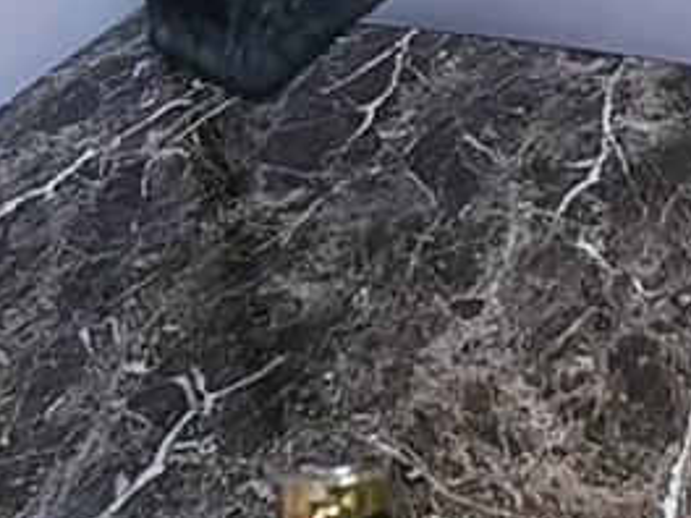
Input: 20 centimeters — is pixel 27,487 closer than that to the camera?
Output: no
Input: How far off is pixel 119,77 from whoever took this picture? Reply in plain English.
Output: Roughly 72.1 centimeters from the viewpoint.
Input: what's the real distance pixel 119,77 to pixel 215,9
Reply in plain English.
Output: It's about 65.8 centimeters.
